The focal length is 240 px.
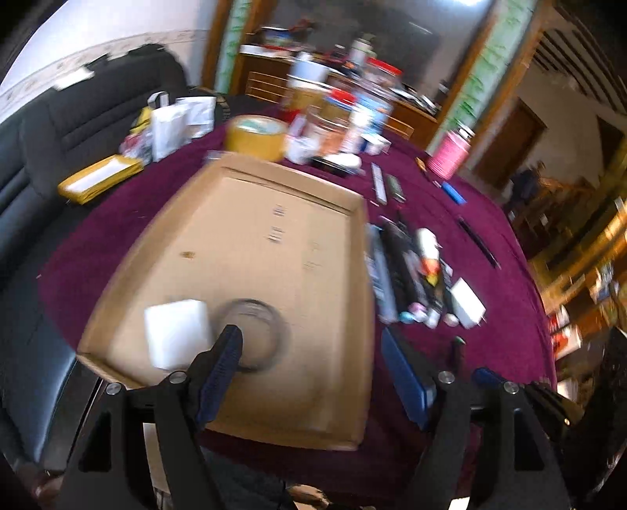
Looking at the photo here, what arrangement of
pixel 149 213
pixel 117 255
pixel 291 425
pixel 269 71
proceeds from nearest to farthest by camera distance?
pixel 291 425
pixel 117 255
pixel 149 213
pixel 269 71

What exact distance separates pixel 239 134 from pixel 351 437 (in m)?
0.410

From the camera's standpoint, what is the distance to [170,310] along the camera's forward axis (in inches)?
6.25

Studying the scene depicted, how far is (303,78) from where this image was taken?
0.405 metres

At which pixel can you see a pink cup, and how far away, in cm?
(448, 153), 56.6 cm

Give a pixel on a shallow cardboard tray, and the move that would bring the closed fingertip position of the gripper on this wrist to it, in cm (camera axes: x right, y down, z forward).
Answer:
[250,220], offset (-7.3, -8.6, 14.7)

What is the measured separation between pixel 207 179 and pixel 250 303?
0.573 ft

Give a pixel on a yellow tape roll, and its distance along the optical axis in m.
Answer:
[256,137], 0.337 m

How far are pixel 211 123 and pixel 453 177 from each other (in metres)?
1.068

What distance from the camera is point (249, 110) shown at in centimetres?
108.5

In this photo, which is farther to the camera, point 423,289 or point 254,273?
point 423,289

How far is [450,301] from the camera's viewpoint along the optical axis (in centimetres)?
27.0

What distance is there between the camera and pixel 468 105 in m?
0.974

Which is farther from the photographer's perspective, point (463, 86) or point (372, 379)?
point (463, 86)

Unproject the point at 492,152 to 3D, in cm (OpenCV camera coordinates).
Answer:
(362.0, -222.7, 342.7)

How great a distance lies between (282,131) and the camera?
0.365m

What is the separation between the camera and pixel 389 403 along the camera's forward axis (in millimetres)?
194

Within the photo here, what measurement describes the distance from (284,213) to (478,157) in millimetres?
5182

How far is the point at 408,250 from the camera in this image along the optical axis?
0.315 metres

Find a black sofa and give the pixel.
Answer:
(58, 129)

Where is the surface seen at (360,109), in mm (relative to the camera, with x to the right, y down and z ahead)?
(102, -325, 425)

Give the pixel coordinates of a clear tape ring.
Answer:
[255,334]

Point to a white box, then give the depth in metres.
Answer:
(176, 334), 0.149 metres
